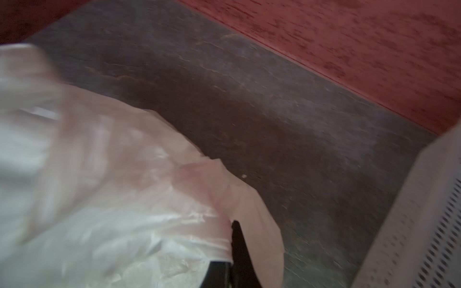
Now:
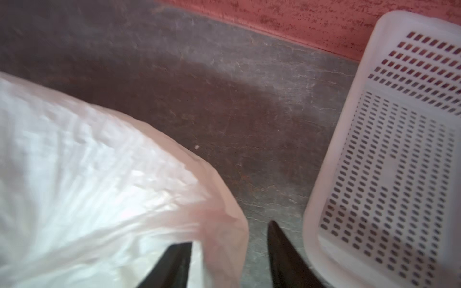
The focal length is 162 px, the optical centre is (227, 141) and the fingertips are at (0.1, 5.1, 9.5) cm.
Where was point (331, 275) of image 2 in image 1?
out of view
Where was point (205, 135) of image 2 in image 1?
[254, 166]
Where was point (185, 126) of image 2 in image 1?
[235, 151]
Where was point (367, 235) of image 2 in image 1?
out of view
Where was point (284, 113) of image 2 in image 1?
[339, 165]
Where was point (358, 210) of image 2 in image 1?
out of view
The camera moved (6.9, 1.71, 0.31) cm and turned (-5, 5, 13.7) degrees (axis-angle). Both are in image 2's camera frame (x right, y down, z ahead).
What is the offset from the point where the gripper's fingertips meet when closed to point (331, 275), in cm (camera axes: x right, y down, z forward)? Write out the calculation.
Match in image 1: out of view, so can't triangulate
Depth ≈ 14.1 cm
Right of the camera ≈ 9.1 cm
Down from the camera ≈ 10.9 cm
From the fingertips = (right, down, depth) - fingertips = (9.1, 10.9, 14.1) - (0.1, 5.1, 9.5) = (9.0, 5.8, 4.6) cm
Is that point where the fingertips would close? no
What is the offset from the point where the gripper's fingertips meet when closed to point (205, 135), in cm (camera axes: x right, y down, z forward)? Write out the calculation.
Match in image 1: (254, 166)
Lens distortion: small
Corrected for the turn = (254, 166) rotated by (5, -5, -13.7) degrees = (243, 146)
Shift in x = 243 - 205 = 38 px
Pixels from centre = 243 - 227 = 16 px
Depth = (focal length × move right - pixels from centre × move ahead) / shift = (162 × 6.9 - 16 × 0.31) / 38 = (1117.8 - 4.96) / 38 = 1112.84 / 38 = 29.3 cm
Right of the camera = (x - centre x) × depth / focal length = (205 - 227) × 29.3 / 162 = -4.0 cm
Down from the camera = (y - centre y) × depth / focal length = (135 - 141) × 29.3 / 162 = -1.1 cm
From the fingertips = (right, down, depth) - fingertips = (-4.0, -1.1, 29.3) - (0.1, 5.1, 9.5) = (-4.1, -6.2, 19.8) cm
Is that point where the fingertips would close? no
